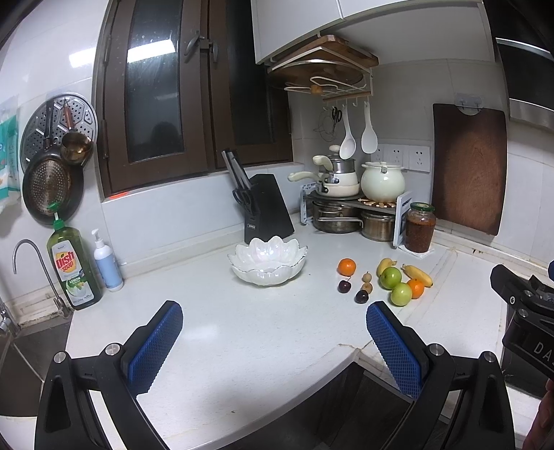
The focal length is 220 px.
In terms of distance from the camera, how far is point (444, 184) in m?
0.58

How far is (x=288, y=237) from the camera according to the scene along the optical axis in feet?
2.68

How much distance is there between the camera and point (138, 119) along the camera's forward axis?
21.66 inches

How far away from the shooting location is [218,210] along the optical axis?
74.3 cm

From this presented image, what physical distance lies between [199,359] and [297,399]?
0.576 ft

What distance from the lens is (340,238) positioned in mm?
766

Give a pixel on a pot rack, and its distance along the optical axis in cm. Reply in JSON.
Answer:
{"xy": [401, 220], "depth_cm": 61.9}

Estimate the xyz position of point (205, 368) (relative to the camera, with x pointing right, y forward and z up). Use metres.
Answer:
(-0.116, 0.291, -0.230)

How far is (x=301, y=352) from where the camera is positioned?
0.32m

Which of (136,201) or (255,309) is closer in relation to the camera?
(255,309)

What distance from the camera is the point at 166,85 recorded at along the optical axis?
0.56 meters

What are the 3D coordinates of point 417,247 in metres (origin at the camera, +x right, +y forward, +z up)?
(0.441, 0.598, -0.065)

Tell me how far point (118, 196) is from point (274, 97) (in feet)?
2.36

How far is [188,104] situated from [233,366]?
735 millimetres

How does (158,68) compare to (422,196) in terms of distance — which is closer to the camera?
(158,68)

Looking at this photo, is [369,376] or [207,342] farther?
[207,342]

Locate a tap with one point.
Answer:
(44, 264)

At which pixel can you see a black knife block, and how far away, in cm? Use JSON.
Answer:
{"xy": [264, 208], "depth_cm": 71.2}

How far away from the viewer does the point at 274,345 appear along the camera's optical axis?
34.0cm

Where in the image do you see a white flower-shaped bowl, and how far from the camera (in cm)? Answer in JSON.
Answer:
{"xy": [267, 260], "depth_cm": 61.5}

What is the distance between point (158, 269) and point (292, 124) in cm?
78.7

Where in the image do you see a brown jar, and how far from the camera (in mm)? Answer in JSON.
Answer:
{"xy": [420, 226], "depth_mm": 571}
